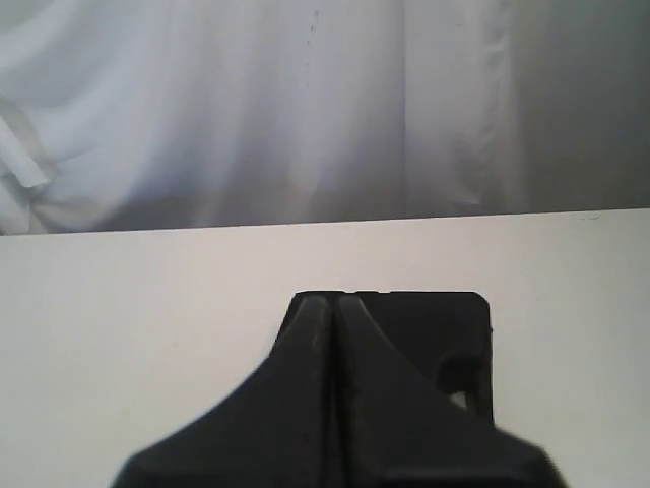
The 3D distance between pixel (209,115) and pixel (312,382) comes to 78.6 cm.
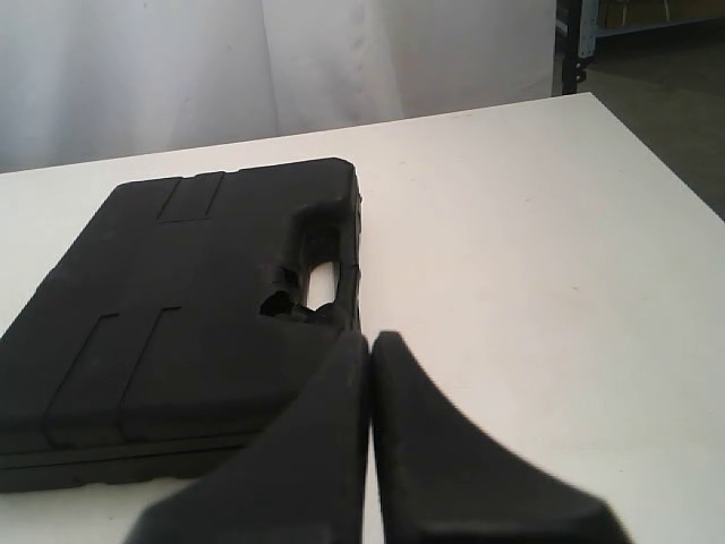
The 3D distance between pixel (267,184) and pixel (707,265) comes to 33.2 cm.
